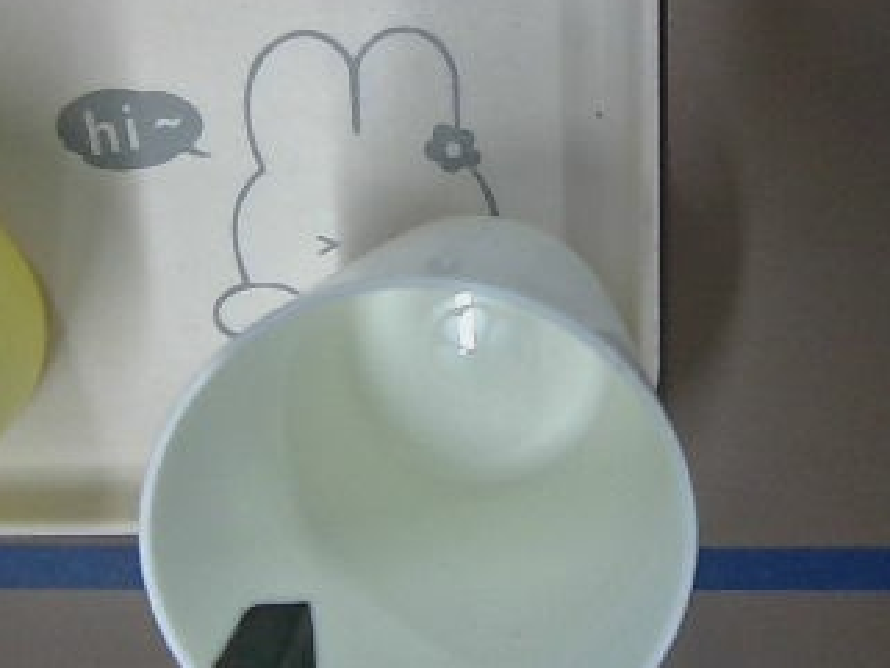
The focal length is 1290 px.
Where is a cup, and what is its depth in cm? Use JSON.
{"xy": [433, 455], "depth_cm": 26.6}
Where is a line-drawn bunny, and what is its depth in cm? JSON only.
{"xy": [361, 142], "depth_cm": 25.3}
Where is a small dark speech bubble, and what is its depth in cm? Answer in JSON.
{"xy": [120, 128], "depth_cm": 25.3}
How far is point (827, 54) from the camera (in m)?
0.252
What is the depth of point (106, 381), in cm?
26.3
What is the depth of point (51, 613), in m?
0.274
